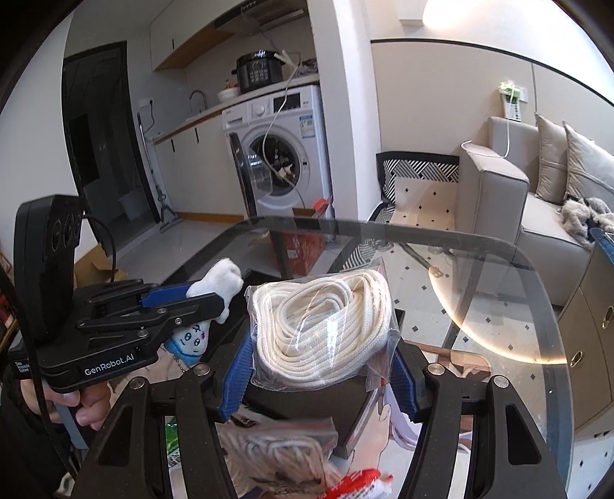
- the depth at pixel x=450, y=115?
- About 102.7 cm
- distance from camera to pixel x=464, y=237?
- About 40.8 cm
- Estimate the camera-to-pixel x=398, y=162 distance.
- About 135.2 cm
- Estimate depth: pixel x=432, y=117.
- About 109.2 cm
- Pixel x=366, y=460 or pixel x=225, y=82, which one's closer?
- Pixel x=366, y=460
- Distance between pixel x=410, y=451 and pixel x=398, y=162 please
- About 152.7 cm
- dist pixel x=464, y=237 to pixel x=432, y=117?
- About 115.2 cm
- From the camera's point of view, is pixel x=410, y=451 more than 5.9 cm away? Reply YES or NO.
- YES
